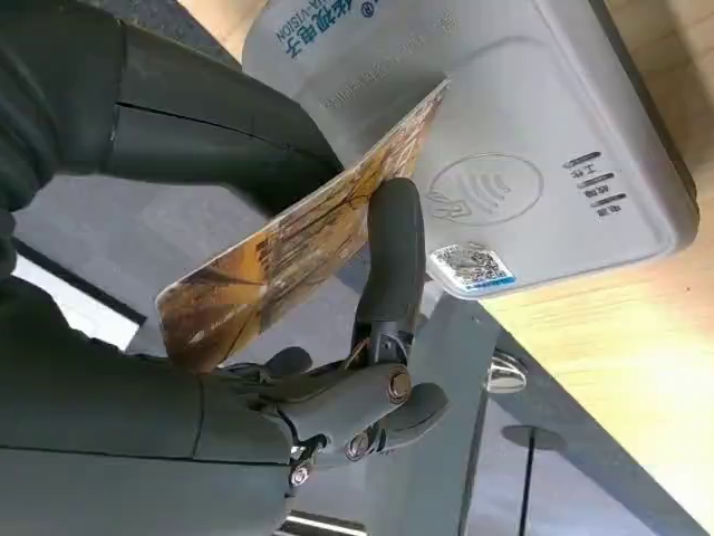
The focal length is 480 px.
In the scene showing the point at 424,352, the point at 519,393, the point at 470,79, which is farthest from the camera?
the point at 519,393

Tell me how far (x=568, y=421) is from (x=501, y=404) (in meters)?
0.271

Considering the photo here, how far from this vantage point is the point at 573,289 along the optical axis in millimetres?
209

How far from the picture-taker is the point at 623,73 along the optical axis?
111mm

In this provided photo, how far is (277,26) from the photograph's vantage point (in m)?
0.124

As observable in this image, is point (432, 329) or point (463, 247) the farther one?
point (432, 329)

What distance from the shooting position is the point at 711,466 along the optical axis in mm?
301

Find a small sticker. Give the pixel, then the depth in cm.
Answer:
[468,267], 17.0 cm

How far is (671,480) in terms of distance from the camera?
33.5 centimetres

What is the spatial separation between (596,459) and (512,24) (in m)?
2.560

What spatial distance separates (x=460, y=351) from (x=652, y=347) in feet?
3.735

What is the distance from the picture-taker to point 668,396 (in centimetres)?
25.3

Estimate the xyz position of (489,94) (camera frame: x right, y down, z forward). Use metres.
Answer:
(0.032, -0.042, 0.117)

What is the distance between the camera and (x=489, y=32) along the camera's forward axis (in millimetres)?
106

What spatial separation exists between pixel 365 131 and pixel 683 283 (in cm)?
14.1

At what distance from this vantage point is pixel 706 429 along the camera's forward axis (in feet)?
0.878

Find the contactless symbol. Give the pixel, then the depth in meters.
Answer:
(484, 190), 0.141 meters

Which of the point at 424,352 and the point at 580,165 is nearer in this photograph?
the point at 580,165

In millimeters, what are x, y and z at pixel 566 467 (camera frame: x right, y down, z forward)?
(1044, 996, 2415)
